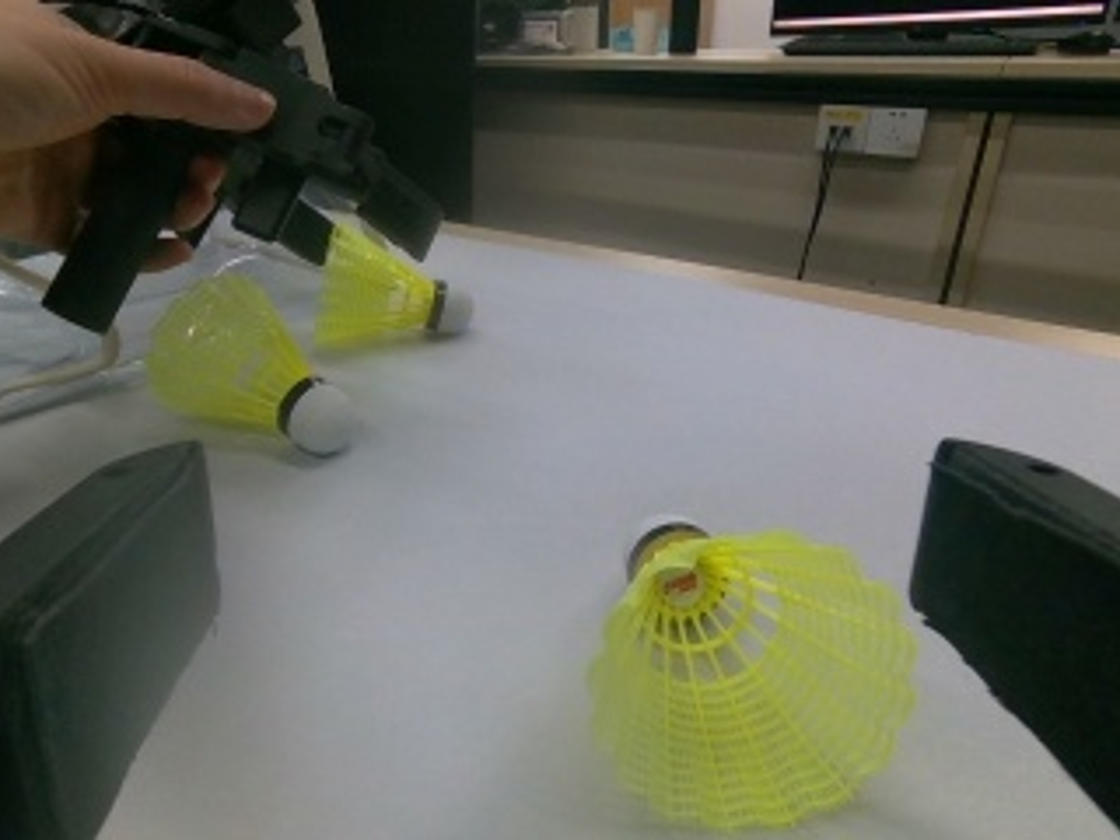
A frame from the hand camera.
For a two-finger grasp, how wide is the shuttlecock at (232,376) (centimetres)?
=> ~6.6 centimetres
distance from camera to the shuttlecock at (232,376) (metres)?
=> ~0.292 metres
